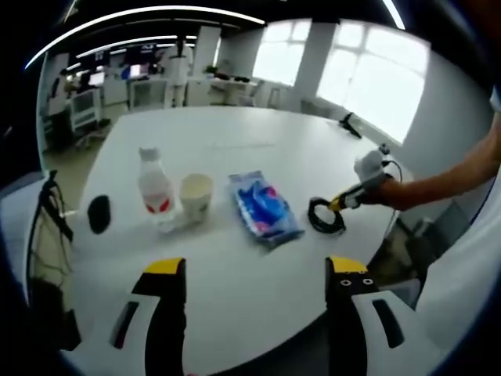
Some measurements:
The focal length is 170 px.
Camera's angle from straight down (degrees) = 51
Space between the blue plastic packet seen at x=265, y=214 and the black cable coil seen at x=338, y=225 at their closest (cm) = 5
